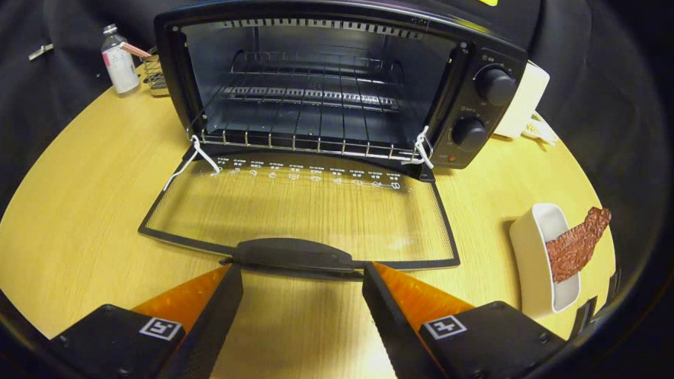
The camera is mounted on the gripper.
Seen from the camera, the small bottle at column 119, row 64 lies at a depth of 0.27 m.
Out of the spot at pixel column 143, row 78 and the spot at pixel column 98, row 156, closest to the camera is the spot at pixel column 98, row 156.
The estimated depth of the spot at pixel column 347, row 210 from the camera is 0.25 m.
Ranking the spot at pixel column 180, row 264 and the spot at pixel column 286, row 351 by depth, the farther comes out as the spot at pixel column 180, row 264.
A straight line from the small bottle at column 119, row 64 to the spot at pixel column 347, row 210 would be 0.51 m long.
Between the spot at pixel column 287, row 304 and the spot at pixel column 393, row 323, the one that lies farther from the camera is the spot at pixel column 287, row 304.
